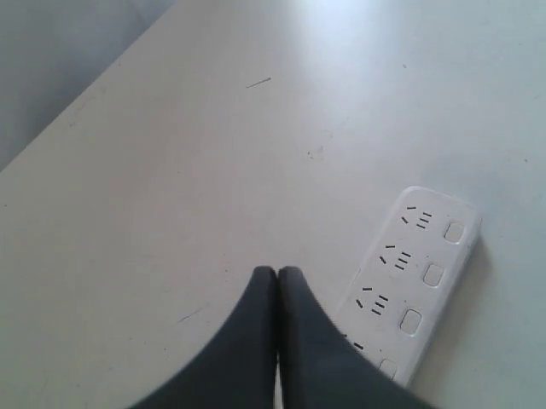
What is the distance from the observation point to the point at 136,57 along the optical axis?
2.161 ft

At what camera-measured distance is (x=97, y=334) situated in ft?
1.34

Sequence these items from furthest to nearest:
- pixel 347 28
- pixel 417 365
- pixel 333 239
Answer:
pixel 347 28
pixel 333 239
pixel 417 365

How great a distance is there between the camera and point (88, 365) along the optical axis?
0.39 meters

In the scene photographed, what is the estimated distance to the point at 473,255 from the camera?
0.36 meters

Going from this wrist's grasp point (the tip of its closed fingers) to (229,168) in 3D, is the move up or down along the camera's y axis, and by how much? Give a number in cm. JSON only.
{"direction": "up", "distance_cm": 5.1}

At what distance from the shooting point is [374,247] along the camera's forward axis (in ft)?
1.19

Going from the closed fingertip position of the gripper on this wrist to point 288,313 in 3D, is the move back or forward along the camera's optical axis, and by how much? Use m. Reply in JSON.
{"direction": "back", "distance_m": 0.029}

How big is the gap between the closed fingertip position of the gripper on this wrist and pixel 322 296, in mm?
264

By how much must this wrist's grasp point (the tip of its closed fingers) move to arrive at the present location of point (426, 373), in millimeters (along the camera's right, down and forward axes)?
(115, 110, 200)

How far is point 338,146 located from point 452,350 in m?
0.23

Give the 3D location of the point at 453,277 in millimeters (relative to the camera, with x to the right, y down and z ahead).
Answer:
(143, 73, 334)

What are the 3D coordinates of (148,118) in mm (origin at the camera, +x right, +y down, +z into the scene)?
(-167, -91, 569)

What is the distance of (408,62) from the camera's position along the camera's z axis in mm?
500

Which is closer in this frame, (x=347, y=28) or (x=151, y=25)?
(x=347, y=28)

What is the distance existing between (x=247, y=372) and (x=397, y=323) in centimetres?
28.4

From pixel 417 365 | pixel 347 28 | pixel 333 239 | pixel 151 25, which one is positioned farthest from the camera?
pixel 151 25

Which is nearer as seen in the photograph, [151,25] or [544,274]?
[544,274]

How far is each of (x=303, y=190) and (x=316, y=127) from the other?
0.282ft

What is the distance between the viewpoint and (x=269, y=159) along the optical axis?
1.552ft

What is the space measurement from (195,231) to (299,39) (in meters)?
0.31

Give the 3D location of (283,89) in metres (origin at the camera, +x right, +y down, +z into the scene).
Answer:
(0.015, -0.122, 0.532)

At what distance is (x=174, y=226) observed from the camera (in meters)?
0.46

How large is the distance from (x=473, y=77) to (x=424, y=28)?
0.345ft

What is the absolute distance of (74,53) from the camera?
606mm

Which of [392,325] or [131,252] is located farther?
[131,252]

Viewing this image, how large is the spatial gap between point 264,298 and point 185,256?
1.147ft
